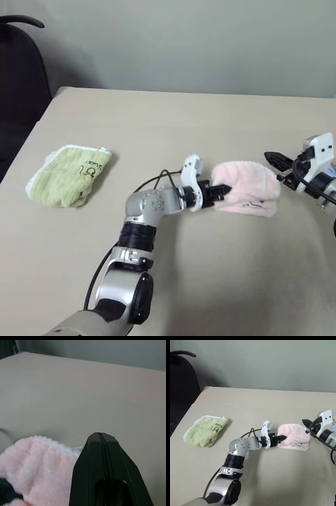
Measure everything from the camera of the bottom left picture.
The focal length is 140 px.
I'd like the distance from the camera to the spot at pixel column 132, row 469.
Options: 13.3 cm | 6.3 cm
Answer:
6.3 cm
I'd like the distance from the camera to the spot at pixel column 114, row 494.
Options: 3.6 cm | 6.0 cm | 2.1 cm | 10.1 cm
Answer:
6.0 cm
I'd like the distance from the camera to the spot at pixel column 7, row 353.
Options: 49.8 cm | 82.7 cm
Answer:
82.7 cm
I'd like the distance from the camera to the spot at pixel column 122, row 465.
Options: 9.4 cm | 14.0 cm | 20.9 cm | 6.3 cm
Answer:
6.3 cm
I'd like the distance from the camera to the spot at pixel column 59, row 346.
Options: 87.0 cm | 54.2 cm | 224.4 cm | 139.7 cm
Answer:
87.0 cm
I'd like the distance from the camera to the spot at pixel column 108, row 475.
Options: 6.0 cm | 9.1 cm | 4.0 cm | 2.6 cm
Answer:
6.0 cm
